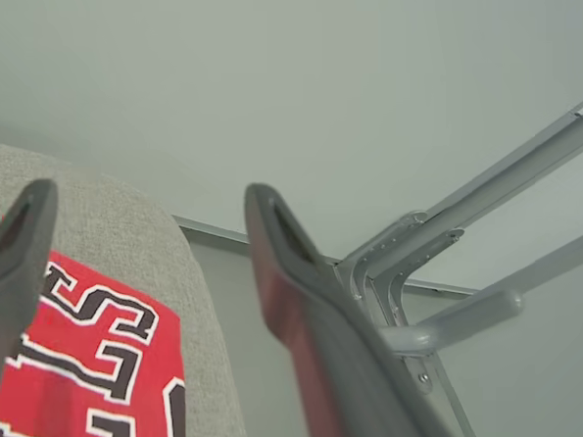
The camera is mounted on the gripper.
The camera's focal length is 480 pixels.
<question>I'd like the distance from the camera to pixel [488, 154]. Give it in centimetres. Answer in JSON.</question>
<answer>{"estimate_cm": 77.3}</answer>
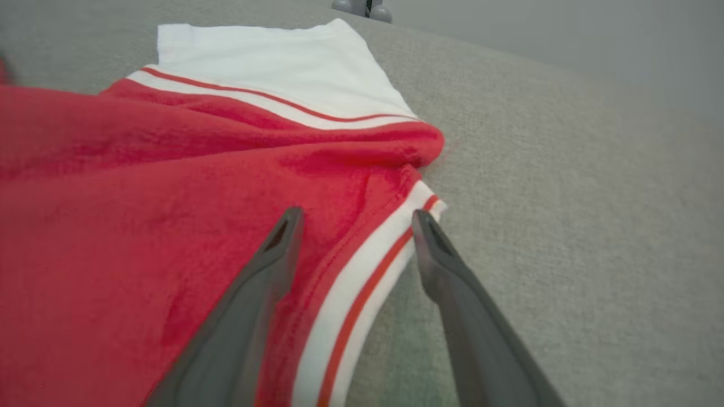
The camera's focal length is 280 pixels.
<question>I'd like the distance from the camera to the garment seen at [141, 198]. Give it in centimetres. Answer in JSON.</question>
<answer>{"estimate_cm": 10.5}</answer>
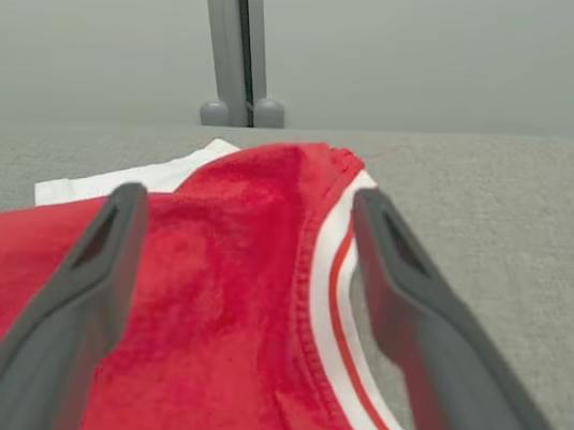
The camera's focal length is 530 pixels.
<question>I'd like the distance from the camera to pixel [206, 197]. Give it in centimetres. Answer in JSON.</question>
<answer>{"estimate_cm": 20.8}</answer>
